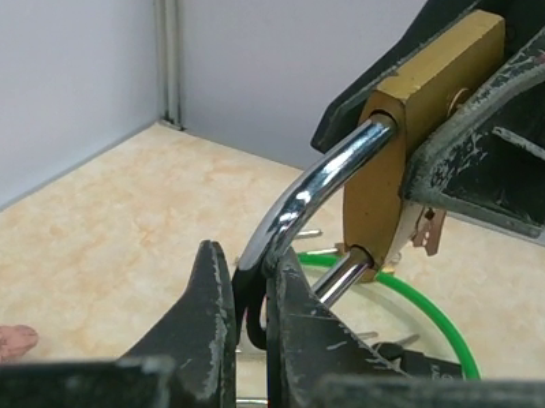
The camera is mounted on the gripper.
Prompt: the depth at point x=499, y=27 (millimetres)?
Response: 165

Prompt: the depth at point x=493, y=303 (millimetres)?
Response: 590

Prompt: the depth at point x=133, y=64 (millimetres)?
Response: 825

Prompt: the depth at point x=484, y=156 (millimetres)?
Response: 151

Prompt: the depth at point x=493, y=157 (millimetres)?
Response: 154

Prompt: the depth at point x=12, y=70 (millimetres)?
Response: 652

